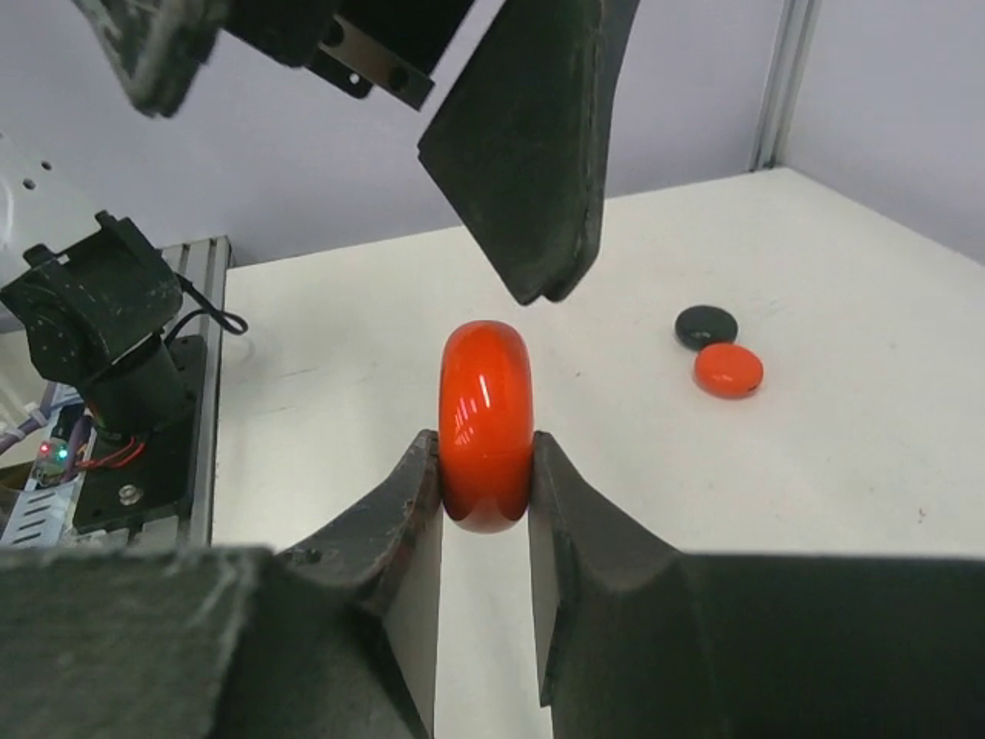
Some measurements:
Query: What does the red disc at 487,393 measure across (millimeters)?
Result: 19 millimeters
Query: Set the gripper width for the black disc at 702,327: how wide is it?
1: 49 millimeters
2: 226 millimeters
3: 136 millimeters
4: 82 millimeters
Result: 1: 49 millimeters
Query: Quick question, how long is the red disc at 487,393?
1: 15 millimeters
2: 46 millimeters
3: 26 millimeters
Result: 2: 46 millimeters
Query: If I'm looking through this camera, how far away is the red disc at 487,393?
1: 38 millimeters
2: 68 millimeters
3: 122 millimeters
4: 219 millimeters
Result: 3: 122 millimeters
